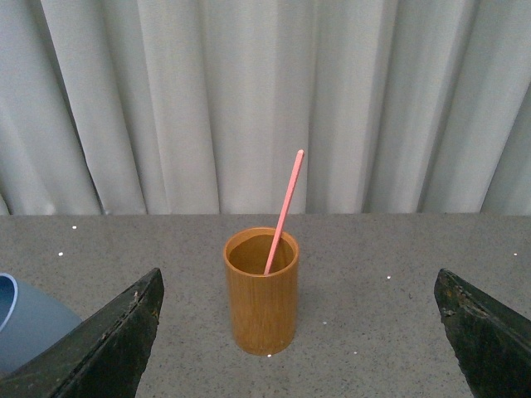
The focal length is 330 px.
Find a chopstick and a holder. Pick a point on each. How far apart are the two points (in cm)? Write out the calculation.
Chopstick: pixel (284, 211), depth ≈ 36.8 cm
Holder: pixel (261, 311), depth ≈ 34.3 cm
Gap in the image plane ≈ 10.6 cm
Depth gap = 36.8 - 34.3 = 2.5 cm
Total distance = √(gap in the image plane² + depth gap²) = √(10.6² + 2.5²) = 10.9 cm
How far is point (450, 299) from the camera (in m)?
0.092
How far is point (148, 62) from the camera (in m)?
0.485
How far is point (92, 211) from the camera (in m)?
0.644
